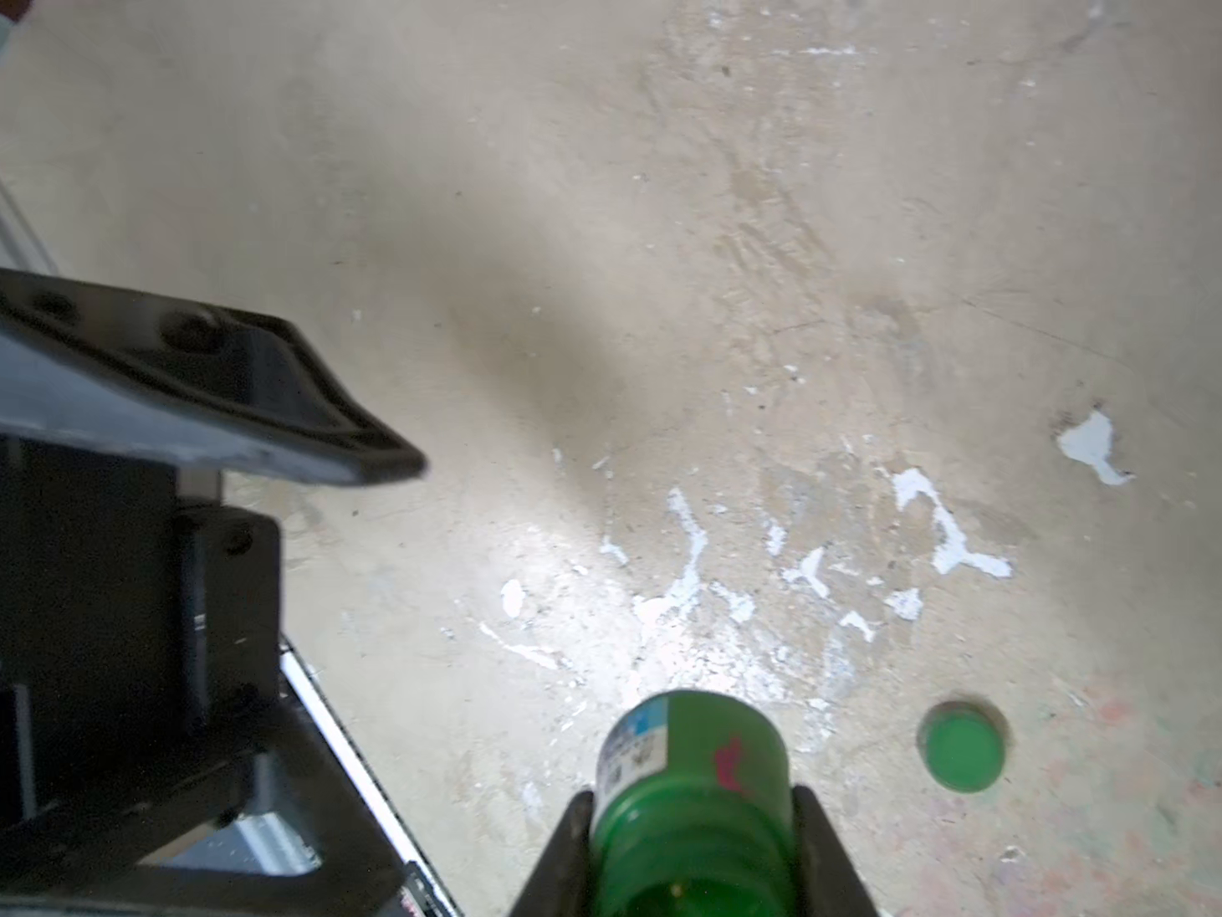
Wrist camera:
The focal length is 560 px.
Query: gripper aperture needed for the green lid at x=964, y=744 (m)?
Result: 0.034 m, roughly.
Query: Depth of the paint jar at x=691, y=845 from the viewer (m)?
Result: Estimated at 0.068 m.
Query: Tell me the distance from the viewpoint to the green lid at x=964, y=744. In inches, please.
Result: Close to 9.5 in.
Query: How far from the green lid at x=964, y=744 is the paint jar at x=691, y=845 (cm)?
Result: Straight line: 22.0 cm.
